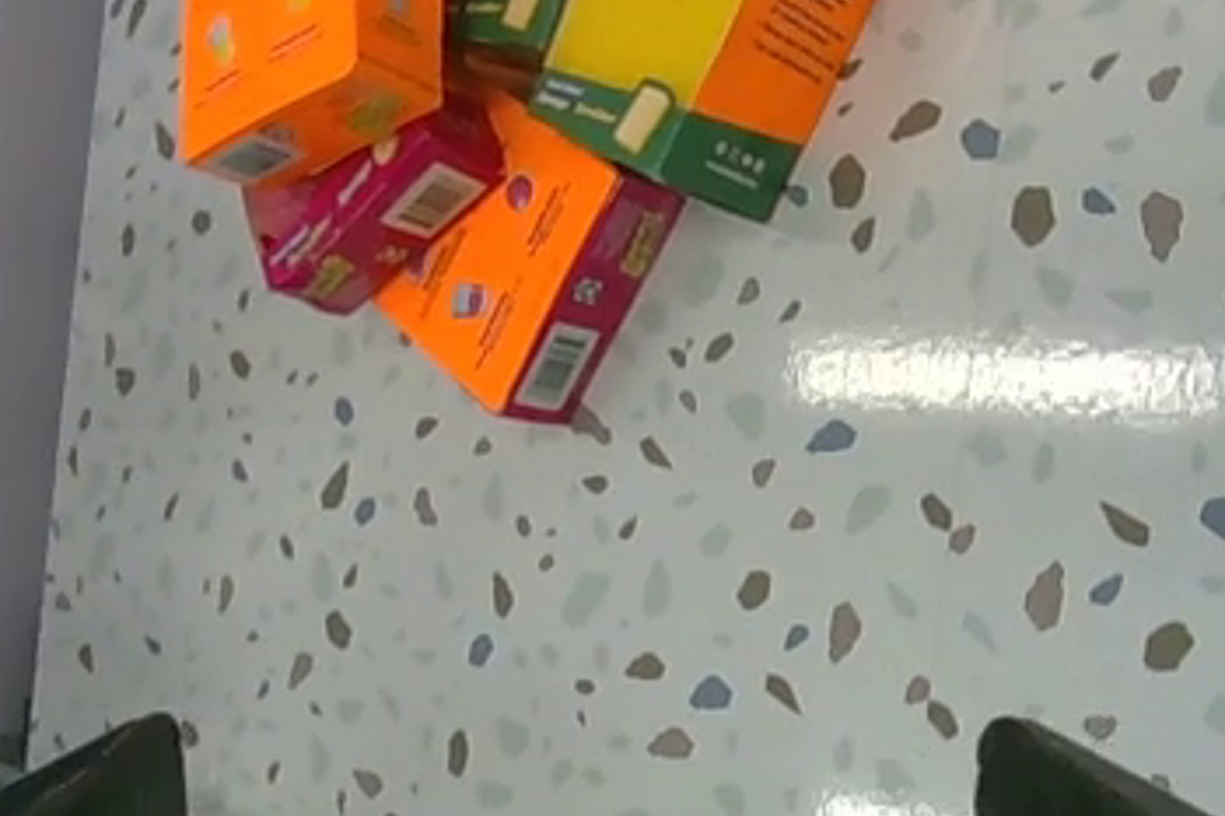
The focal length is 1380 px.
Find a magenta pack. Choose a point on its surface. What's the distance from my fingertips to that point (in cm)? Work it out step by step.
Where the fingertips would meet: at (578, 737), depth ≈ 14.9 cm
Magenta pack: at (348, 225), depth ≈ 52.5 cm
Forward = object depth − fingertip depth = 52.5 − 14.9 = 37.6 cm
Right of the fingertips ≈ -9.1 cm
Down from the fingertips ≈ -15.0 cm
Distance = √(forward² + right² + down²) = √(37.6² + (-9.1)² + (-15.0)²) = 41.5 cm
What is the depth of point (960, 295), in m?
0.44
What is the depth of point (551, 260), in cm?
50.7
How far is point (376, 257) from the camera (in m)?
0.55
